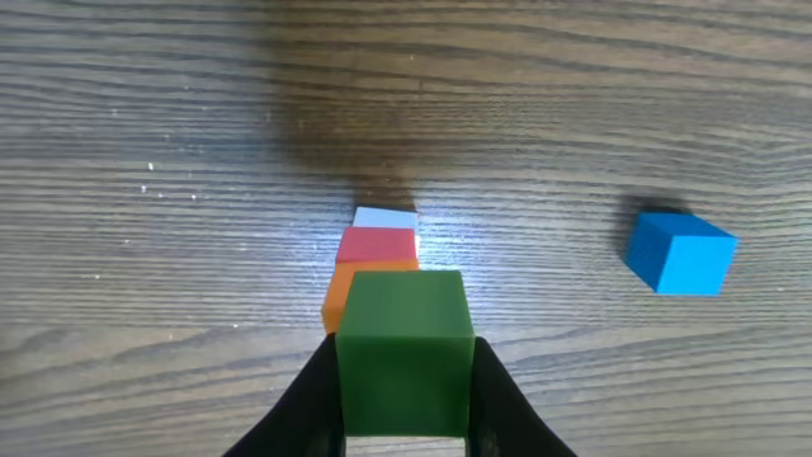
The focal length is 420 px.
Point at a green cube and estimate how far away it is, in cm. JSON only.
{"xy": [404, 338], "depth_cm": 8.3}
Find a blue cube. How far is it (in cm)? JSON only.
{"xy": [680, 253], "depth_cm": 16.1}
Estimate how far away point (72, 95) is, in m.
0.161
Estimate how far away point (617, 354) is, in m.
0.211
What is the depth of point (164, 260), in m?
0.187
